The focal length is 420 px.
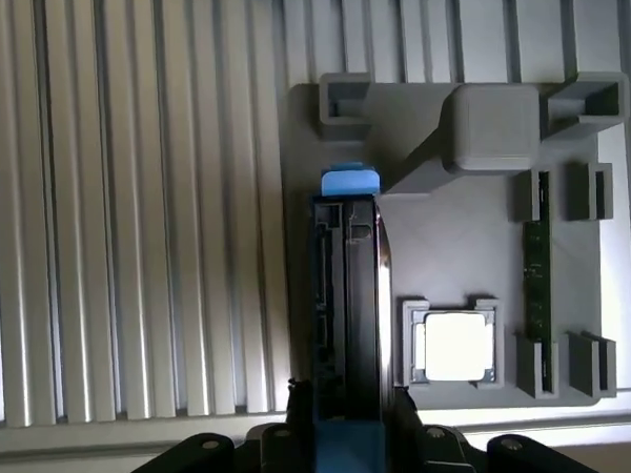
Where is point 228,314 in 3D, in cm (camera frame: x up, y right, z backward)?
(-5.2, -5.8, -27.5)

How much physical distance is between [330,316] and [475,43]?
0.796 feet

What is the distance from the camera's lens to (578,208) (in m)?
0.26

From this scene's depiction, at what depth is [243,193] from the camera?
276 millimetres

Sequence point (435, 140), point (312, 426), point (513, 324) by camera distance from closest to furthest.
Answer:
1. point (312, 426)
2. point (435, 140)
3. point (513, 324)

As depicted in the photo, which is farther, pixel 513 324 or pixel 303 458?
pixel 513 324

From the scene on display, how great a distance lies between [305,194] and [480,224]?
0.12 metres

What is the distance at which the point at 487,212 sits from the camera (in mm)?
269

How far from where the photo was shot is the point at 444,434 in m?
0.10

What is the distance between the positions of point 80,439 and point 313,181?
0.766ft

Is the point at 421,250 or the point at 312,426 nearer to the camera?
the point at 312,426

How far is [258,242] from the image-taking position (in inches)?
10.84

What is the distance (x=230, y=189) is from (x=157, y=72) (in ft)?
0.31

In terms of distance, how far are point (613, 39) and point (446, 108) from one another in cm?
23.2

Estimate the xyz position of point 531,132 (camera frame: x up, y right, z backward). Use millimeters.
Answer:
(33, 69, -132)

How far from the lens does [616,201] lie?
10.92 inches

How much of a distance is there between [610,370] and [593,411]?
0.165 feet

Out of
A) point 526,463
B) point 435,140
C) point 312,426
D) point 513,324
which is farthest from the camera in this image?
point 513,324

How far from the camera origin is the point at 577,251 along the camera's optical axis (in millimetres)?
268

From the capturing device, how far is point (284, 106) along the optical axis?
27.6 cm

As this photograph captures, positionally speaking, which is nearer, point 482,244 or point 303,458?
point 303,458

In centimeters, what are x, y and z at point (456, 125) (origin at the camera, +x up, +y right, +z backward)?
(3.6, 4.5, -13.3)

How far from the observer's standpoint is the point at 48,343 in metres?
0.27
